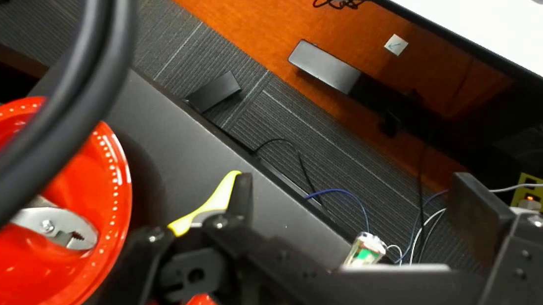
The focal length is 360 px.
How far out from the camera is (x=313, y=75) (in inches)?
41.92

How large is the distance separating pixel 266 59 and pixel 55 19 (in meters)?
0.80

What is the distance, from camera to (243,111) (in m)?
1.16

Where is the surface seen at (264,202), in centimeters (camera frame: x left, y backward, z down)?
(0.6, -30.8, 4.2)

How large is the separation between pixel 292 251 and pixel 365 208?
99.1cm

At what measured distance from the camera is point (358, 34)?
1.15 metres

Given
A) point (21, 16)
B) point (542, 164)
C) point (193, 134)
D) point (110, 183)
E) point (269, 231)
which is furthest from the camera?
point (21, 16)

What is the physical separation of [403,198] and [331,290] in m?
1.02

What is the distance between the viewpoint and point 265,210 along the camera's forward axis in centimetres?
30.7

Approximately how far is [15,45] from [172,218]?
54.70 inches

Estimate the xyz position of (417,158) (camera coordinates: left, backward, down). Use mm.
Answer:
(-422, -1036, 16)

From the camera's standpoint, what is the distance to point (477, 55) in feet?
1.39

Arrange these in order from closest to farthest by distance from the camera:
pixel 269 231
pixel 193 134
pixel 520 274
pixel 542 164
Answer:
pixel 520 274
pixel 269 231
pixel 193 134
pixel 542 164

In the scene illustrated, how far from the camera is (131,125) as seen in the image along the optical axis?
1.112ft

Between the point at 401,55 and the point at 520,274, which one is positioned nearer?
the point at 520,274

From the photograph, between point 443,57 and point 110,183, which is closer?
point 110,183

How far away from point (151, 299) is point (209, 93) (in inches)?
41.50

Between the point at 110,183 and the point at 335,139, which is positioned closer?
the point at 110,183

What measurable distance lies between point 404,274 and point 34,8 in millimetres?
1641

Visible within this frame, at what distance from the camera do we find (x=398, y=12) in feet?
1.43

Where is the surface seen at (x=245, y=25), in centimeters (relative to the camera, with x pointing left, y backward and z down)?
(8.6, -121.0, -42.7)

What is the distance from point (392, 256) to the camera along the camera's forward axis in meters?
1.01

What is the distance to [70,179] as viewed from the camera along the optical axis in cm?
33.9
